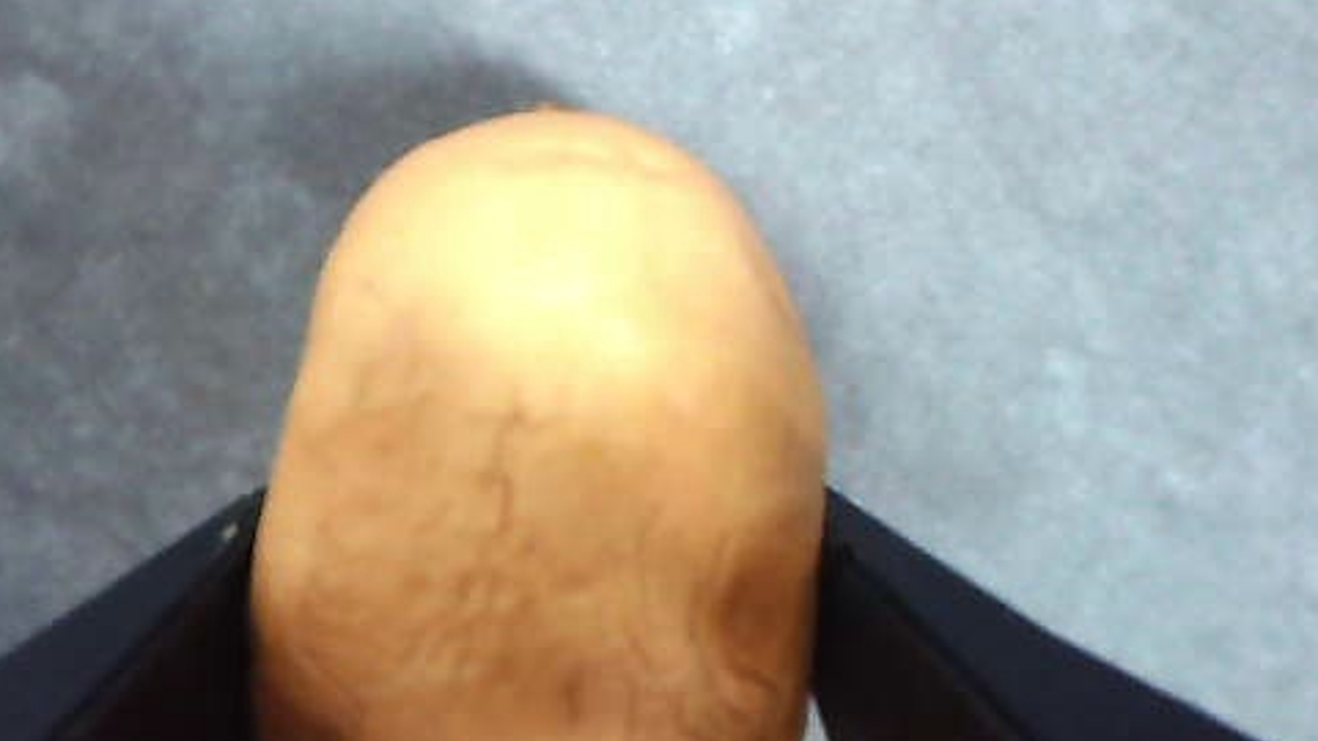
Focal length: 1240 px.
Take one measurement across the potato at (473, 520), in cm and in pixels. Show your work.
True size ≈ 4.9 cm
Endpoints: (261, 515), (818, 530)
Size in pixels = √((818 − 261)² + (530 − 515)²) = 557 px
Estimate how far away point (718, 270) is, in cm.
10.6
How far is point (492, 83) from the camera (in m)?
0.18
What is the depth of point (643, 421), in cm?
9.7
